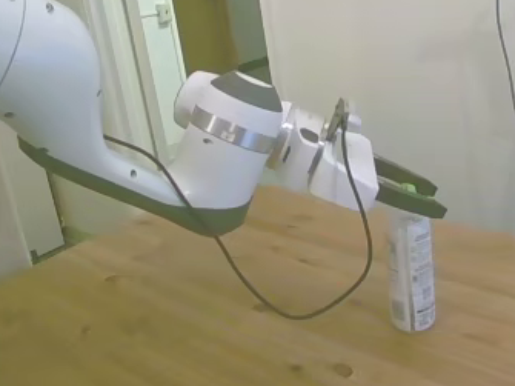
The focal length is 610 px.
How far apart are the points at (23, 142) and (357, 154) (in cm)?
38.9
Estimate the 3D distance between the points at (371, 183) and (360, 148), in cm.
11.8
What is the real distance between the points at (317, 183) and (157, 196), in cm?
17.8
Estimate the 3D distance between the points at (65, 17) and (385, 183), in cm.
40.3
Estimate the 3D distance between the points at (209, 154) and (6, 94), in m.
0.21
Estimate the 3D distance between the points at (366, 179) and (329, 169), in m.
0.05
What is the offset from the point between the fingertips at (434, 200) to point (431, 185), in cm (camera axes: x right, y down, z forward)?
0.1, -1.6, 2.6
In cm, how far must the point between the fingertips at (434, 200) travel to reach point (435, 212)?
3.7
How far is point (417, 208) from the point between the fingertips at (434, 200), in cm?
5.0
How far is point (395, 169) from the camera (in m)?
0.81
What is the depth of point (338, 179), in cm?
67.9
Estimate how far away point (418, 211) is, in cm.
74.3
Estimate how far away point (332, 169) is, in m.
0.68
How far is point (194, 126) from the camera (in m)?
0.65
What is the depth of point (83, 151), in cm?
54.4
